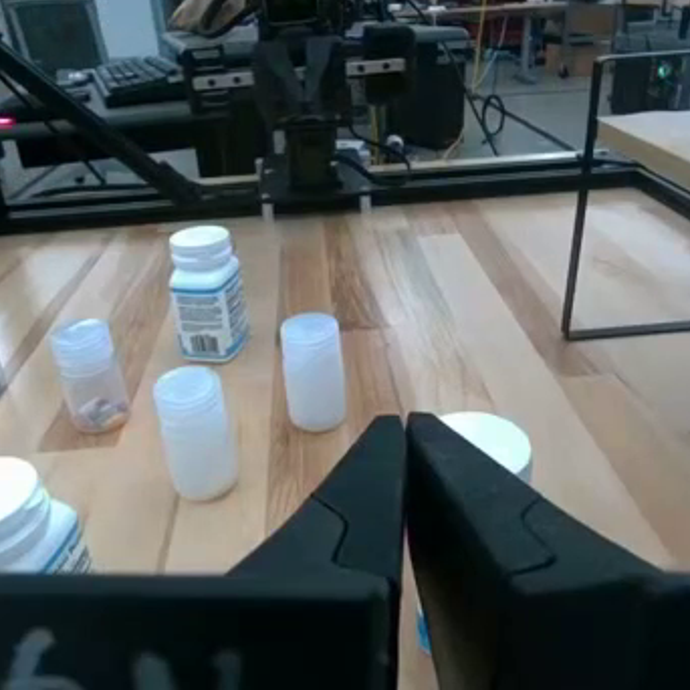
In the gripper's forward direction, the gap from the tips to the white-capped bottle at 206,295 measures 12.1 in.
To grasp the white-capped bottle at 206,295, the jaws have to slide left.
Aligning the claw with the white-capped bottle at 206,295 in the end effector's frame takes 3.9 in left and 2.8 in down.
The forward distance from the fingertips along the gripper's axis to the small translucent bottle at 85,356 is 9.2 in.
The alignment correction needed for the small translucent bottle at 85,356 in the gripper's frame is 6.0 in left and 3.3 in down.
